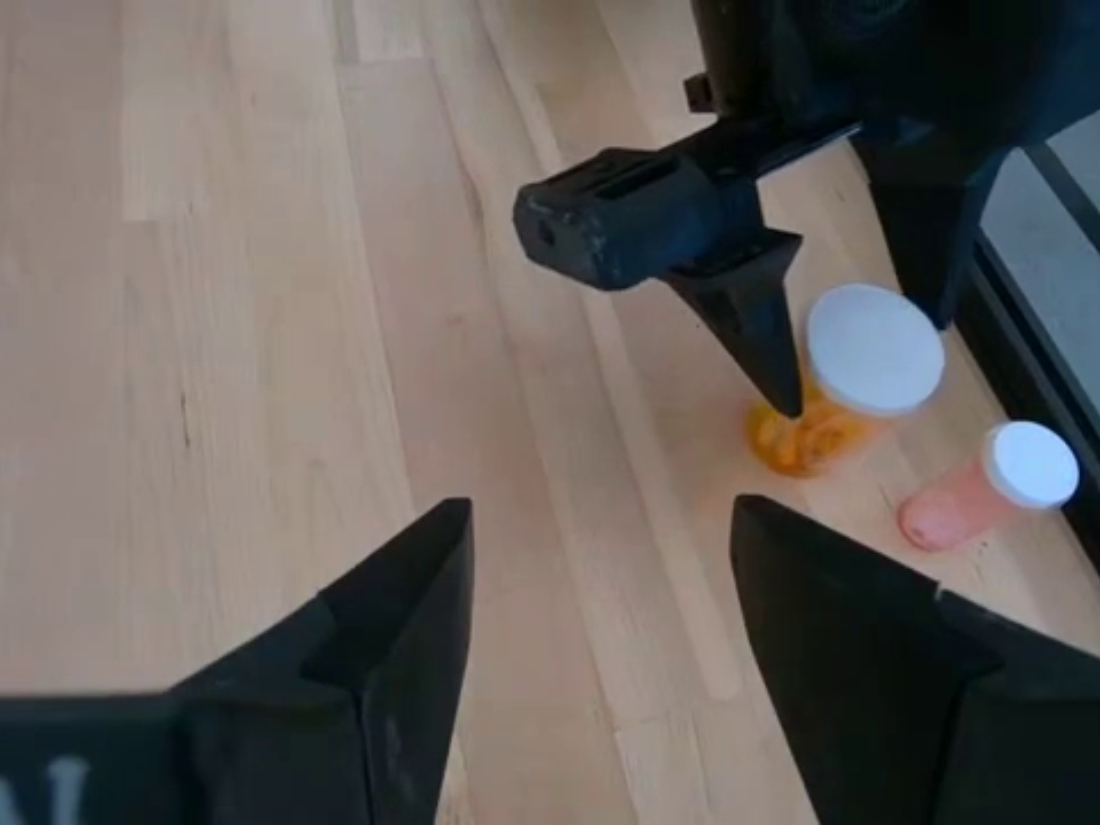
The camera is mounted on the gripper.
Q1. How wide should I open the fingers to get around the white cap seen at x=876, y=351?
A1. 4.2 cm

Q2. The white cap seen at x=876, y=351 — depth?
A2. 22.8 cm

